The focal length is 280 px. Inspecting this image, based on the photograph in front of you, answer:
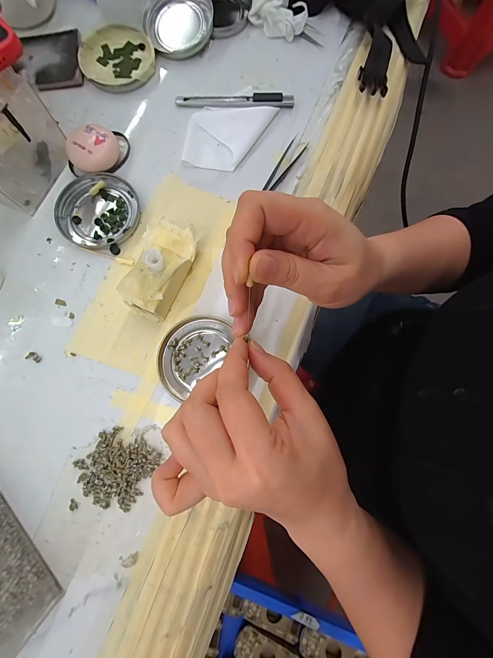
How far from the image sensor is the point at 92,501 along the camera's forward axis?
23.5cm

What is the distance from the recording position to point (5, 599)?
0.205m

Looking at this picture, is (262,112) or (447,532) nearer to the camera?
(447,532)

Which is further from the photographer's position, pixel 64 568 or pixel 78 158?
pixel 78 158

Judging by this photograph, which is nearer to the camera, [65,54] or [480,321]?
[480,321]

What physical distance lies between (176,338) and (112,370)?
64mm

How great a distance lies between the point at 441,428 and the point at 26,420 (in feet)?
1.088

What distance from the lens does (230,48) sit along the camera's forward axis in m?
0.325

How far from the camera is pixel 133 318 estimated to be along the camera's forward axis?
26.4 cm

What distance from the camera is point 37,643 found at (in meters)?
0.217

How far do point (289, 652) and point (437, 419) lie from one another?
51.5 centimetres

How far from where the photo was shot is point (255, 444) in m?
0.134

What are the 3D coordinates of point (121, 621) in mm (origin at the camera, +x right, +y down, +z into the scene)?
(-96, 226, 218)

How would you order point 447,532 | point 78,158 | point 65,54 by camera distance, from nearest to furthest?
point 447,532, point 78,158, point 65,54

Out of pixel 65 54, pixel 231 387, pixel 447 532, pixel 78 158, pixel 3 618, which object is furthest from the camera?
pixel 65 54

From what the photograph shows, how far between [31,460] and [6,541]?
5.6 centimetres

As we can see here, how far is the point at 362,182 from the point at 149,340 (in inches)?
10.57

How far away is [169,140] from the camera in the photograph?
0.986 ft

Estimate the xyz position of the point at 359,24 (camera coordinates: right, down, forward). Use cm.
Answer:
(12.9, -35.0, 32.5)

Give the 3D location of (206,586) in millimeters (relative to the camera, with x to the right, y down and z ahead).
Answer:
(-32, 202, 222)

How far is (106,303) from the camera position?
267mm

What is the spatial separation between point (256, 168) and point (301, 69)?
140 millimetres

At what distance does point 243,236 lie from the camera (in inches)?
5.77
